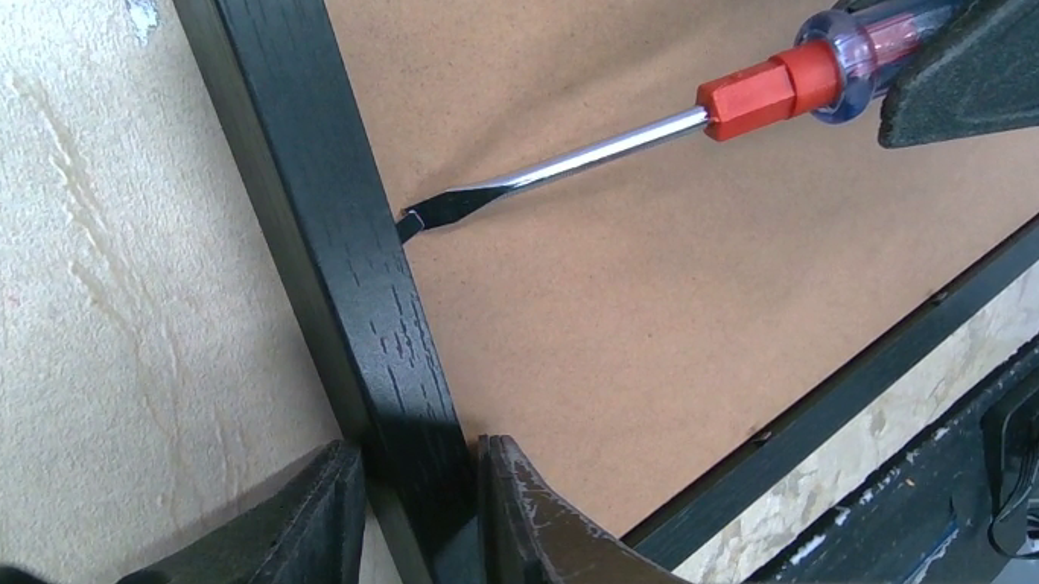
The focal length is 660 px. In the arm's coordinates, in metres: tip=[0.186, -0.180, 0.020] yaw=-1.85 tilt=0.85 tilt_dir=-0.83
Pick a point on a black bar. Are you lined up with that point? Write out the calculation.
Black bar: pixel (253, 15)
Going straight down, the gripper lands at: (424, 451)
Error right in the picture ≈ -0.038 m
Error up in the picture ≈ 0.083 m
Picture right, in the arm's axes = (cos(yaw), sin(yaw)) = (cos(-1.85), sin(-1.85)) = (-0.276, -0.961)
Picture up, in the arm's axes = (-sin(yaw), cos(yaw)) = (0.961, -0.276)
Move = error right × picture right + error up × picture up = -0.038 × (-0.276, -0.961) + 0.083 × (0.961, -0.276) = (0.090, 0.014) m
Target = tip + move = (0.186, -0.180) + (0.090, 0.014) = (0.276, -0.166) m
Distance to move = √(0.090² + 0.014²) = 0.091 m
Lined up (within 0.02 m)? 0.091 ≥ 0.02, so no
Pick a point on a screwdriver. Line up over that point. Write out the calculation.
Screwdriver: pixel (854, 49)
Going straight down, the gripper lands at: (424, 451)
Error right in the picture ≈ 0.056 m
Error up in the picture ≈ 0.081 m
Picture right, in the arm's axes = (cos(yaw), sin(yaw)) = (cos(-1.85), sin(-1.85)) = (-0.276, -0.961)
Picture up, in the arm's axes = (-sin(yaw), cos(yaw)) = (0.961, -0.276)
Move = error right × picture right + error up × picture up = 0.056 × (-0.276, -0.961) + 0.081 × (0.961, -0.276) = (0.062, -0.076) m
Target = tip + move = (0.186, -0.180) + (0.062, -0.076) = (0.248, -0.256) m
Distance to move = √(0.062² + (-0.076)²) = 0.098 m
Lined up before moving (within 0.02 m)? 0.098 ≥ 0.02, so no
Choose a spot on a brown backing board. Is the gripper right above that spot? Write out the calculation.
Brown backing board: pixel (656, 292)
Going straight down, the gripper lands at: (424, 451)
Error right in the picture ≈ 0.075 m
Error up in the picture ≈ 0.033 m
Picture right, in the arm's axes = (cos(yaw), sin(yaw)) = (cos(-1.85), sin(-1.85)) = (-0.276, -0.961)
Picture up, in the arm's axes = (-sin(yaw), cos(yaw)) = (0.961, -0.276)
Move = error right × picture right + error up × picture up = 0.075 × (-0.276, -0.961) + 0.033 × (0.961, -0.276) = (0.011, -0.081) m
Target = tip + move = (0.186, -0.180) + (0.011, -0.081) = (0.197, -0.261) m
Distance to move = √(0.011² + (-0.081)²) = 0.082 m
Lined up (within 0.02 m)? 0.082 ≥ 0.02, so no
